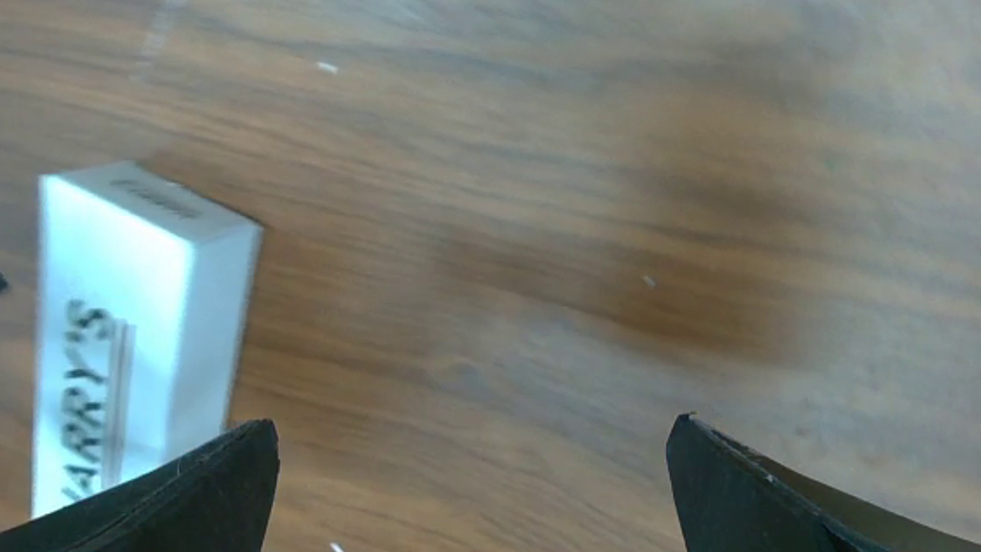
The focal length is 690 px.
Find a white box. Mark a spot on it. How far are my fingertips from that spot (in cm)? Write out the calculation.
Where the fingertips would meet: pixel (470, 434), depth ≈ 14.9 cm
White box: pixel (146, 263), depth ≈ 20.4 cm
Forward = object depth - fingertip depth = 20.4 - 14.9 = 5.5 cm
Right of the fingertips ≈ -9.7 cm
Down from the fingertips ≈ -4.4 cm
Total distance = √(forward² + right² + down²) = √(5.5² + (-9.7)² + (-4.4)²) = 12.0 cm
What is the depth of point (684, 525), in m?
0.139
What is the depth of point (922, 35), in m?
0.152
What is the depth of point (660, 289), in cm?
19.1
